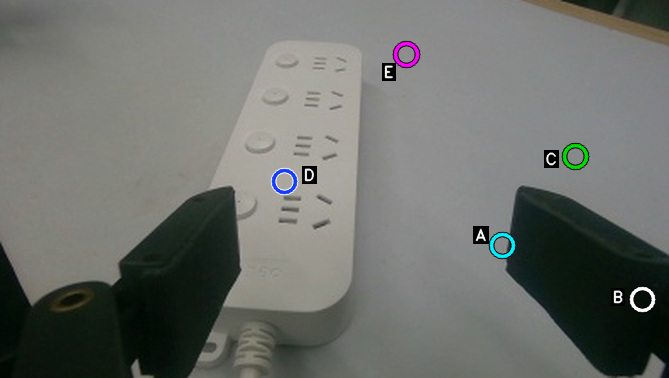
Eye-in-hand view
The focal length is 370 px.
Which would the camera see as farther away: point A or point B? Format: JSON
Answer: {"value": "point A"}
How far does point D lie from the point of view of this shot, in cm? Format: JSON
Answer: {"value_cm": 17.1}
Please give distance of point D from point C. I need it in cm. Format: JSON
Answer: {"value_cm": 19.4}
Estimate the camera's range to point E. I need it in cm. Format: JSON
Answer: {"value_cm": 32.4}
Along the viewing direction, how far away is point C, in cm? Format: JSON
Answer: {"value_cm": 23.9}
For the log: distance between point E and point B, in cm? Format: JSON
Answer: {"value_cm": 29.4}
